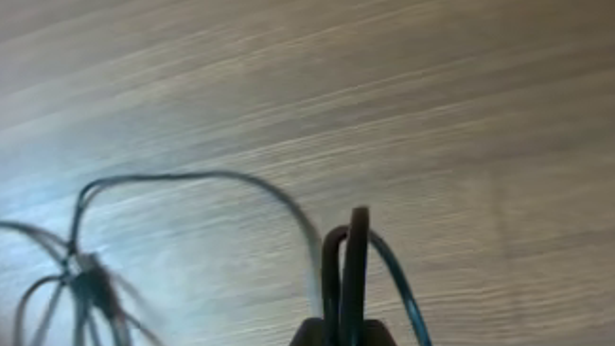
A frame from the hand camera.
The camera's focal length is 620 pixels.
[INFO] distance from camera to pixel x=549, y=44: 0.37 meters.
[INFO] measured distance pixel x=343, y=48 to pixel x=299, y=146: 0.07 meters.
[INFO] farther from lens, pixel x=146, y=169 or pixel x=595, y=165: Pixel x=146, y=169.
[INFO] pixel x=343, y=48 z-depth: 0.41 meters.
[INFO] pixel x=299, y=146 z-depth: 0.41 meters.
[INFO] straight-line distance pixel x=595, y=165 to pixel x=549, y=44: 0.08 meters.
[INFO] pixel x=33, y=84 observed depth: 0.47 meters.
